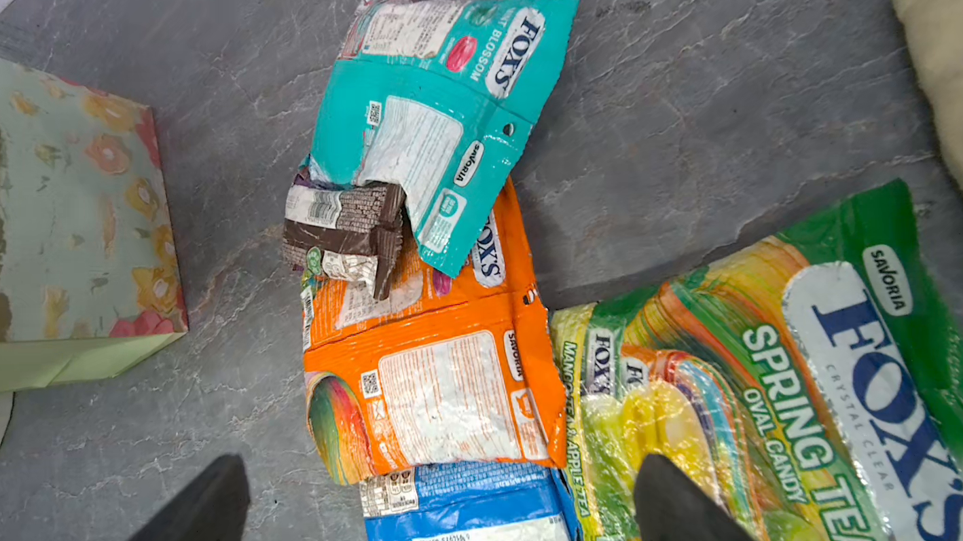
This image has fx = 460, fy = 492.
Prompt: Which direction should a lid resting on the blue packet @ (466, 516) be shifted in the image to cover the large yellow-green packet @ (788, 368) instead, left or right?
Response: right

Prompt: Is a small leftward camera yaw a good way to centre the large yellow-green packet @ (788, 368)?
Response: no

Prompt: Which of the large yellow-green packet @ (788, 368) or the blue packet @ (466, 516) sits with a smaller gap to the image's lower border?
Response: the blue packet

